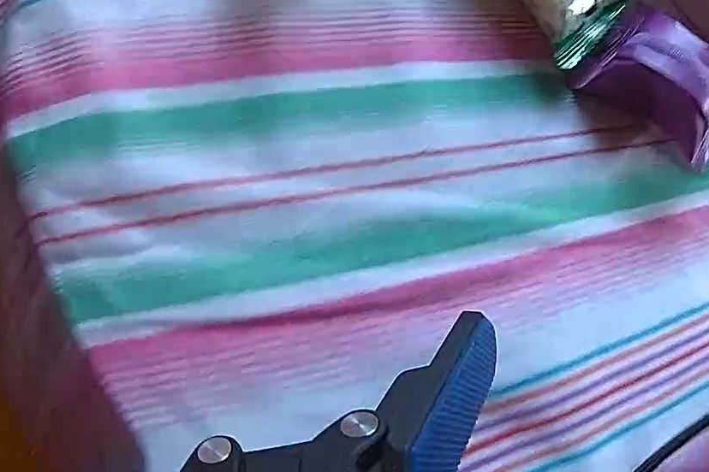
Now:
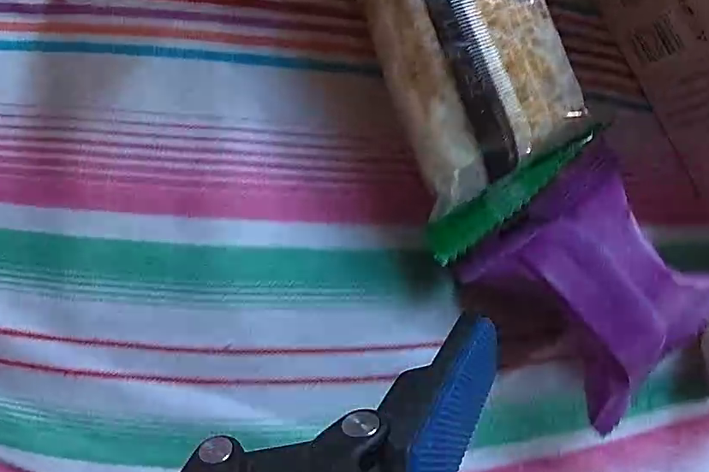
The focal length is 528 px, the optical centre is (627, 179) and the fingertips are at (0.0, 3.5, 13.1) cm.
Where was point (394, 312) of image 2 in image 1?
[537, 114]
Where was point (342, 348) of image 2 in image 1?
[509, 141]
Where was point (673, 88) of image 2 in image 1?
out of view
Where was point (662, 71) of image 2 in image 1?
out of view
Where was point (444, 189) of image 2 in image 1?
[560, 22]
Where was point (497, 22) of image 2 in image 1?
out of view
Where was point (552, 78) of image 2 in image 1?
out of view
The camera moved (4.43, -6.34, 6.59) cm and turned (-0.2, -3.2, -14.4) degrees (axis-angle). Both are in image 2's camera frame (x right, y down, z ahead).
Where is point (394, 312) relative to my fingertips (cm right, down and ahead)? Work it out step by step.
In image 1: (537, 114)
Lens distortion: noticeable, but triangulation still works here
Corrected for the turn = (537, 114) rotated by (0.2, 3.2, 14.4) degrees = (586, 96)
Shift in y = 96 - 312 = -216 px
Pixels from centre = 96 - 179 = -83 px
Depth = (focal length * move down - pixels from centre * move ahead) / shift = (528 * (-6.34) - (-83) * 6.59) / (-216) = (-3347.52 - (-546.97)) / (-216) = -2800.55 / (-216) = 13.0 cm
Right of the camera: about -6.3 cm
Down from the camera: about 3.6 cm
Offset = (right, down, depth) - fingertips = (-6.3, 3.6, 13.0) - (0.0, 3.5, 13.1) = (-6.3, 0.1, -0.1) cm
Would the fingertips close on that exact spot? no
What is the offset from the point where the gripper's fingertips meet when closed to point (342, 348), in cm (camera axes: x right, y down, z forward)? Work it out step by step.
In image 1: (509, 141)
Lens distortion: too large to triangulate
Estimated depth: about 11.2 cm
Right of the camera: about -7.0 cm
Down from the camera: about 4.2 cm
Offset = (right, down, depth) - fingertips = (-7.0, 4.2, 11.2) - (0.0, 3.5, 13.1) = (-7.0, 0.7, -1.9) cm
Would the fingertips close on that exact spot? no
